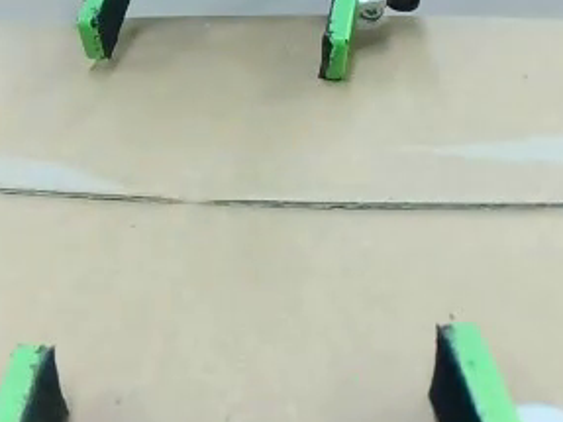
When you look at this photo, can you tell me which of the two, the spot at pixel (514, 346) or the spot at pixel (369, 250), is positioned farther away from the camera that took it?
spot at pixel (369, 250)

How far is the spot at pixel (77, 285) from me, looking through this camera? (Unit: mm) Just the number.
186

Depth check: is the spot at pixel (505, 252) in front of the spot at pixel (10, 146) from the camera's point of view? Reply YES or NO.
YES.

